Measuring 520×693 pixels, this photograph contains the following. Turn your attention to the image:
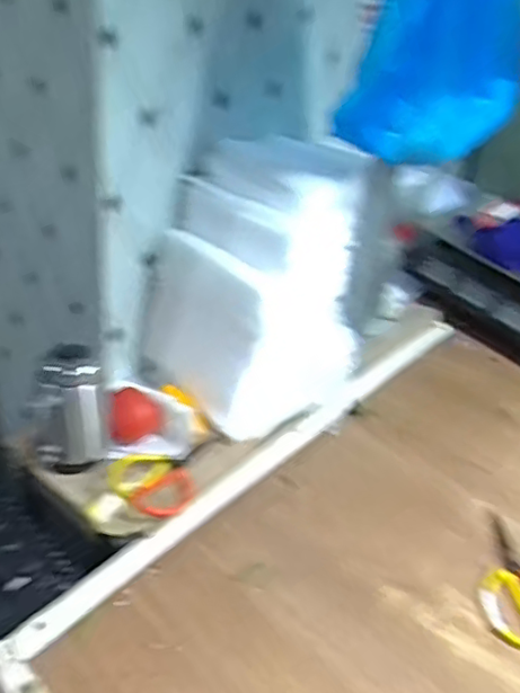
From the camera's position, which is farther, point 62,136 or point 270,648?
point 62,136

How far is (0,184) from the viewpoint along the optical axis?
984mm

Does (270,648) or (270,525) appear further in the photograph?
(270,525)

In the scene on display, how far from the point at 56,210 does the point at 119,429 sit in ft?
1.013

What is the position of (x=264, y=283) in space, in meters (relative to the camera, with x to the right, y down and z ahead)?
(0.005, -0.077, 0.827)

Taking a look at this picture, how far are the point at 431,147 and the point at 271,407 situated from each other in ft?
1.263

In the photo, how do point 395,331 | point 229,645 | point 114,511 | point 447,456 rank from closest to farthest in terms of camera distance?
point 229,645 → point 114,511 → point 447,456 → point 395,331

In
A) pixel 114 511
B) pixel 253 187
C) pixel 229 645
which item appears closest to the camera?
pixel 229 645

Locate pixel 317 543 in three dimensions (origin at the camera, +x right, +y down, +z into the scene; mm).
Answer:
(64, 223, 810)

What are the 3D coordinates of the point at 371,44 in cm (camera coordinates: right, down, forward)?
(12.9, -34.8, 76.5)

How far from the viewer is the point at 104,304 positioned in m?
0.913

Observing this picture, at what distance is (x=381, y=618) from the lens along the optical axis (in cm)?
74.6

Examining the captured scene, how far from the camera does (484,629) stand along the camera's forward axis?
0.755 metres

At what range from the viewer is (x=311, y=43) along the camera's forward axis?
103.0 cm

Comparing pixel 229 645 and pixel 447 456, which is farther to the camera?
pixel 447 456

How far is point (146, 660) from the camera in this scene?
671 millimetres

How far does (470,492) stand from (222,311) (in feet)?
1.283

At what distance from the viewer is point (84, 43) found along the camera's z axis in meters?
0.739

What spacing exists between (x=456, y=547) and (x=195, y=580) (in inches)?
12.08

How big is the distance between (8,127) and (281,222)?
0.415 m

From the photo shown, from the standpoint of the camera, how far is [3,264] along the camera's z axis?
1069 millimetres

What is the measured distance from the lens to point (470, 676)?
27.95 inches

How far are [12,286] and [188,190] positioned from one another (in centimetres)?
36.0
